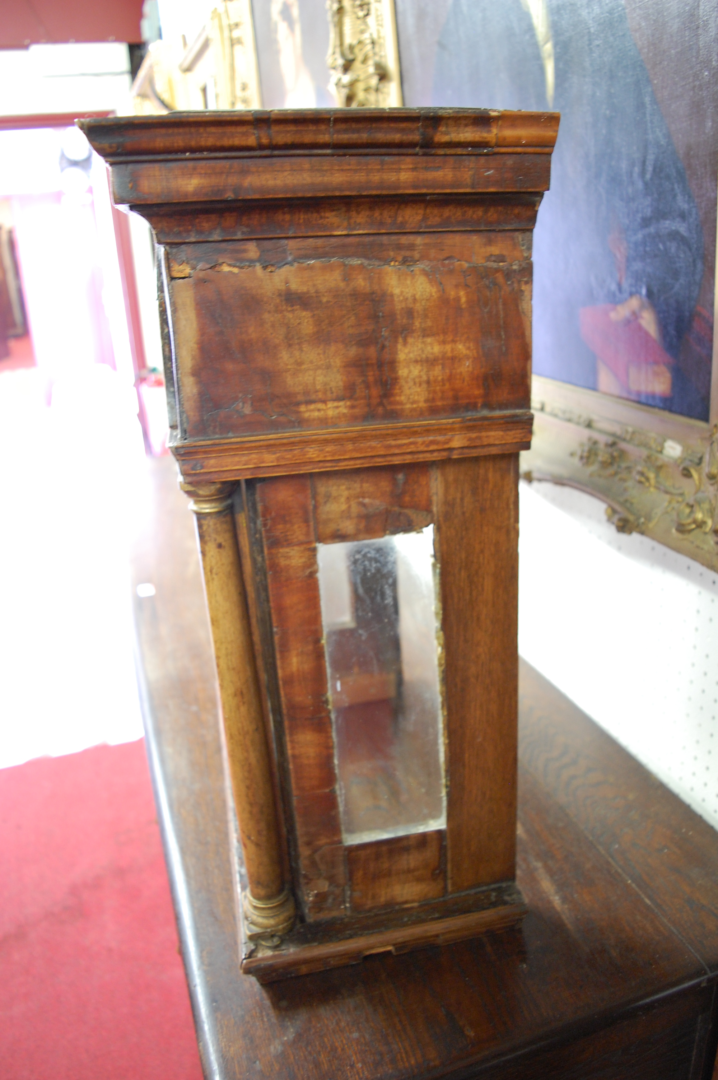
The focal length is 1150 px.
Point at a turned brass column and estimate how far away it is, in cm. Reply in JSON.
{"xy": [242, 713], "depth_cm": 75.4}
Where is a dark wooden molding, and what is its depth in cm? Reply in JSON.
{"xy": [323, 132], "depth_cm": 64.2}
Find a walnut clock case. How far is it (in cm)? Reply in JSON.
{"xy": [353, 498], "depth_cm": 72.3}
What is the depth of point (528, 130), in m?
0.67
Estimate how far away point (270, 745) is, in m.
0.78
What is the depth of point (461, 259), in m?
0.69
